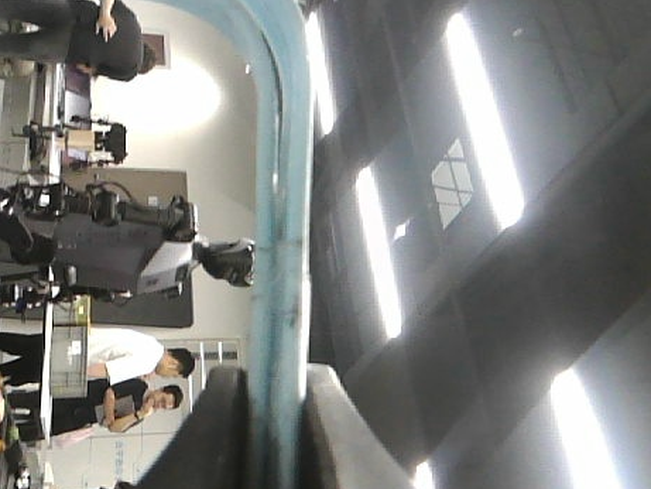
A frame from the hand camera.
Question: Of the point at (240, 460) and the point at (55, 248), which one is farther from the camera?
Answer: The point at (55, 248).

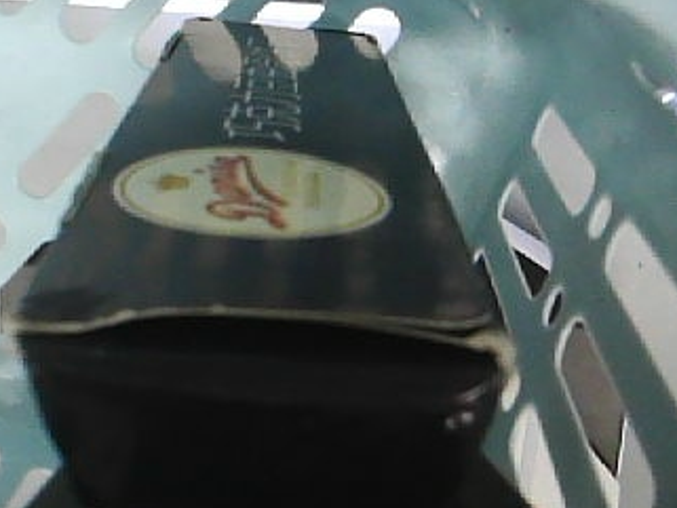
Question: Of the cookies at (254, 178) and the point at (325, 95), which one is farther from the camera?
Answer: The point at (325, 95).

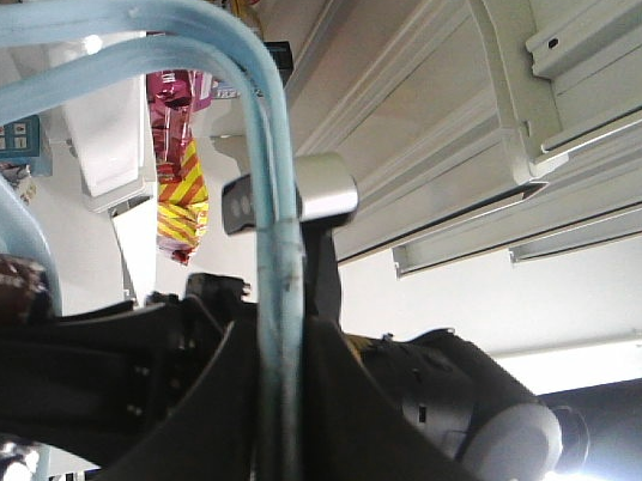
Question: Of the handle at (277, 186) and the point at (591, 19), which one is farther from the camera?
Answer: The point at (591, 19).

